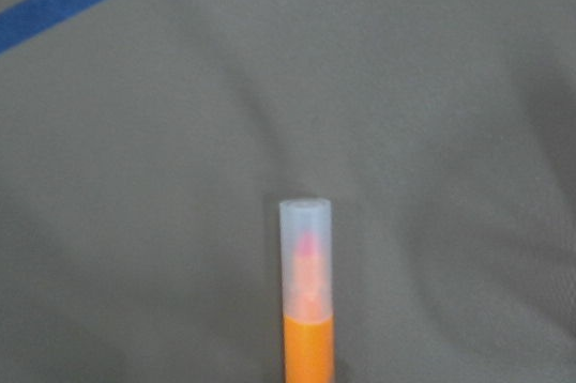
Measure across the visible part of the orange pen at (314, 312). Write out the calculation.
Physical size ≈ 1.5 cm
Edge pixels: (284, 313), (332, 312)
Apparent size = √((332 - 284)² + (313 - 312)²) = 48 px
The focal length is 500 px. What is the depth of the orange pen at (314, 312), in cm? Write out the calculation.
Distance from the camera = focal length × physical size / apparent size = 500 × 1.5 / 48 = 15.6 cm
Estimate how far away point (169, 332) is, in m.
0.162
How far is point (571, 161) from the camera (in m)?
0.163
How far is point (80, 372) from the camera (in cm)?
16.2
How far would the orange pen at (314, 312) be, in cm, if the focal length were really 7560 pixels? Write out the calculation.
Distance from the camera = focal length × physical size / apparent size = 7560 × 1.5 / 48 = 236.2 cm
